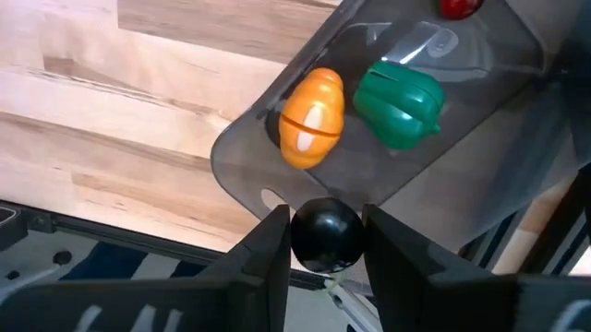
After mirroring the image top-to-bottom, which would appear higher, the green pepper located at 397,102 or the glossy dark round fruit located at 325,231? The glossy dark round fruit
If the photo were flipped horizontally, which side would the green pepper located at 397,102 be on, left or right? Left
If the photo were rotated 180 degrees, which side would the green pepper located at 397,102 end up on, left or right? Left
